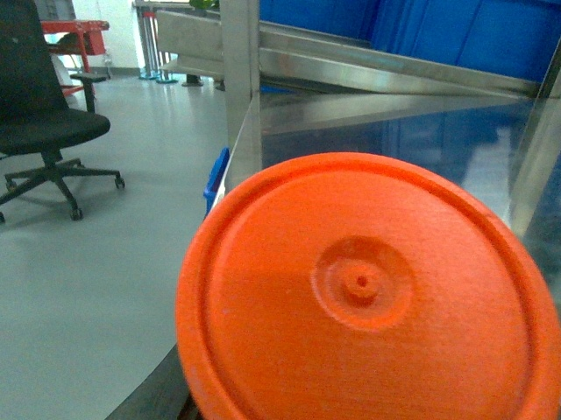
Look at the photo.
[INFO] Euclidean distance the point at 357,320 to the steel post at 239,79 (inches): 26
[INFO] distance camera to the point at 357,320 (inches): 3
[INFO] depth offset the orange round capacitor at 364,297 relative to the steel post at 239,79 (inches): -23
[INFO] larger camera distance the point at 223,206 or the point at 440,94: point at 440,94
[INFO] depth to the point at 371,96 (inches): 27
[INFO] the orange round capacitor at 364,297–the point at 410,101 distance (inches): 26
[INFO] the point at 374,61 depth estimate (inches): 28
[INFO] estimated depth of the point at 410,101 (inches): 26
